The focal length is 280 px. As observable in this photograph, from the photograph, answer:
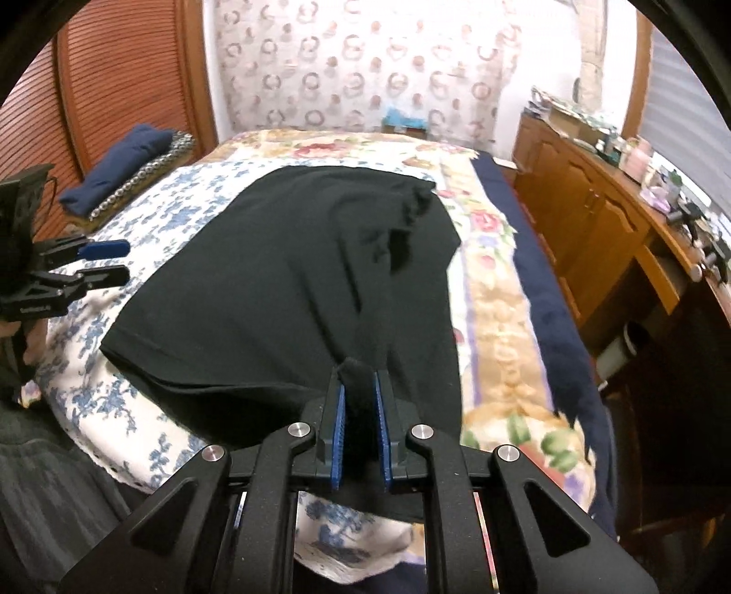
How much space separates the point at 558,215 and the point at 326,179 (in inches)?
59.42

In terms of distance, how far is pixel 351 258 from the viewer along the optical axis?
201 mm

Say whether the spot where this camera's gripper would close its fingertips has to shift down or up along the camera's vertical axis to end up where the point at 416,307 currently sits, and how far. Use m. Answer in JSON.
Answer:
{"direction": "up", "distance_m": 0.034}

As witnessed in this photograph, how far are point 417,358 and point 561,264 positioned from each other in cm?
147.9

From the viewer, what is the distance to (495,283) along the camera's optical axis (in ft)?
2.009

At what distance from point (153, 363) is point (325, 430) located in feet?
0.507

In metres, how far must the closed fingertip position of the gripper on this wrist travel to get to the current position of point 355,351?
0.030

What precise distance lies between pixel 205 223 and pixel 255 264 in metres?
0.158

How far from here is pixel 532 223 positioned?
1543 millimetres

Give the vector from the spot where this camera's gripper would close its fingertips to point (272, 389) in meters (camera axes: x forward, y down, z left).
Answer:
(0.007, 0.008, 0.046)

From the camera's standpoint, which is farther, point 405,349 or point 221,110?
point 221,110

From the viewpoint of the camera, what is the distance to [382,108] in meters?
1.733

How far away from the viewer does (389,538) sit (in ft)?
0.374

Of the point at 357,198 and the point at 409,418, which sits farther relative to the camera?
the point at 357,198

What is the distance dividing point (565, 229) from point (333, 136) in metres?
1.327

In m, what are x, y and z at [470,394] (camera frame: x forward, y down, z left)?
(0.437, 0.156, -0.191)

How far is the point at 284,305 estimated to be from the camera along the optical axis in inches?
7.26

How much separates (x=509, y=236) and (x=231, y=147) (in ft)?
4.402

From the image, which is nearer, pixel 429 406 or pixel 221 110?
pixel 429 406

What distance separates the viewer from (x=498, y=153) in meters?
1.779

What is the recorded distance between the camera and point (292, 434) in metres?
0.071

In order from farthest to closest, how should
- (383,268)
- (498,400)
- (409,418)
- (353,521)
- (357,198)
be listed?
1. (498,400)
2. (357,198)
3. (383,268)
4. (353,521)
5. (409,418)

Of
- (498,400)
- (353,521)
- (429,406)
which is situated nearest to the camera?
(353,521)

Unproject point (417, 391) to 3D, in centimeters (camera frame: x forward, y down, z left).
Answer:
(16.0, 5.2, -3.5)

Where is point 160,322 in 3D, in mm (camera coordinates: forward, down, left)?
(176, 15, 151)

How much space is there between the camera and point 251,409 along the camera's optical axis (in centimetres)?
13.8

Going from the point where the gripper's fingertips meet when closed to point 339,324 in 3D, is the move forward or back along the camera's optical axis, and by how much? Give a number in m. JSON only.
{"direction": "forward", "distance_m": 0.042}
